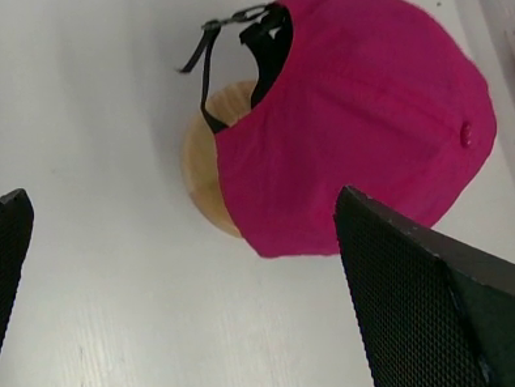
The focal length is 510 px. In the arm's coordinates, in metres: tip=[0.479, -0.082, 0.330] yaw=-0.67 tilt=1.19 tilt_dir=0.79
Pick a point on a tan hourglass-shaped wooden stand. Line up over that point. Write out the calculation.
Tan hourglass-shaped wooden stand: at (228, 103)
Spot straight below the gripper: (92, 261)
Offset right in the picture ≈ 0.119 m
Offset up in the picture ≈ 0.146 m
Picture right, in the arm's axes = (cos(yaw), sin(yaw)) = (cos(-0.67), sin(-0.67)) = (0.784, -0.621)
Picture up, in the arm's axes = (-sin(yaw), cos(yaw)) = (0.621, 0.784)
Move = offset right × picture right + offset up × picture up = 0.119 × (0.784, -0.621) + 0.146 × (0.621, 0.784) = (0.184, 0.041) m
Goal = tip + move = (0.479, -0.082) + (0.184, 0.041) = (0.663, -0.041) m
Distance to move = √(0.184² + 0.041²) = 0.189 m
Lined up before moving (within 0.02 m)? 0.189 ≥ 0.02, so no
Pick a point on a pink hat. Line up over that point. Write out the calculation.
Pink hat: at (370, 101)
Spot straight below the gripper: (92, 261)
Offset right in the picture ≈ 0.123 m
Offset up in the picture ≈ 0.070 m
Picture right, in the arm's axes = (cos(yaw), sin(yaw)) = (cos(-0.67), sin(-0.67)) = (0.784, -0.621)
Picture up, in the arm's axes = (-sin(yaw), cos(yaw)) = (0.621, 0.784)
Move = offset right × picture right + offset up × picture up = 0.123 × (0.784, -0.621) + 0.070 × (0.621, 0.784) = (0.140, -0.022) m
Goal = tip + move = (0.479, -0.082) + (0.140, -0.022) = (0.619, -0.104) m
Distance to move = √(0.140² + (-0.022)²) = 0.142 m
Lined up before moving (within 0.02 m)? 0.142 ≥ 0.02, so no
